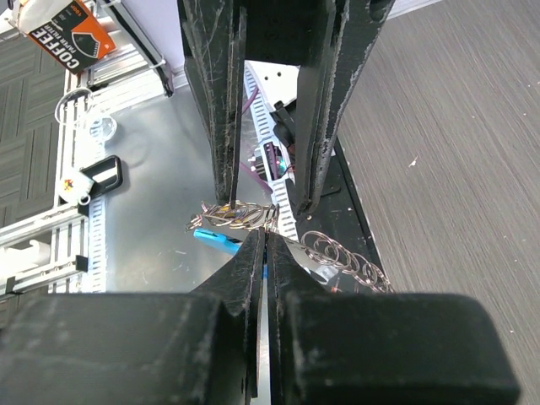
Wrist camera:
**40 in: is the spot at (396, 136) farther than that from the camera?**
no

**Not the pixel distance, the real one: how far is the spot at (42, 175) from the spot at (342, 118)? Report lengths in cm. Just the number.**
191.9

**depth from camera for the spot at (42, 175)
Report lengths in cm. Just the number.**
186.9

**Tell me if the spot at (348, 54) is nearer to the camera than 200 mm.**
yes

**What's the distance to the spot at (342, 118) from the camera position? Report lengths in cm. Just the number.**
59.9

